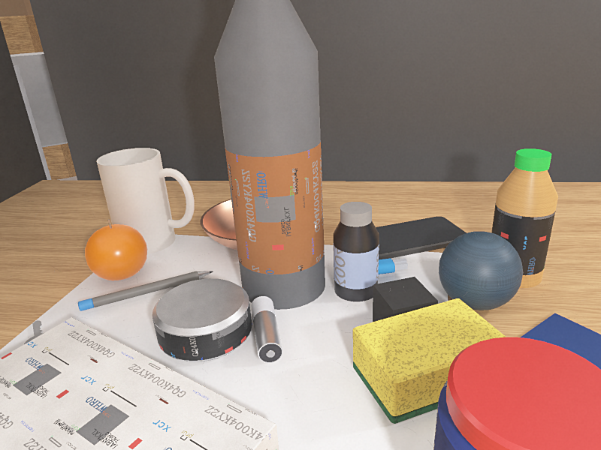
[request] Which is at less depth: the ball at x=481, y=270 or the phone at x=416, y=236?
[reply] The ball.
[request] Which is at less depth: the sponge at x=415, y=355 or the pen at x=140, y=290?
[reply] The sponge.
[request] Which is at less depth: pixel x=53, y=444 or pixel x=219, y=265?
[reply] Pixel x=53, y=444.
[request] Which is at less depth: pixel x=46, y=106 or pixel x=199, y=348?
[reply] Pixel x=199, y=348.
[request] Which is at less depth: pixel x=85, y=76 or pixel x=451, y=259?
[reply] Pixel x=451, y=259.
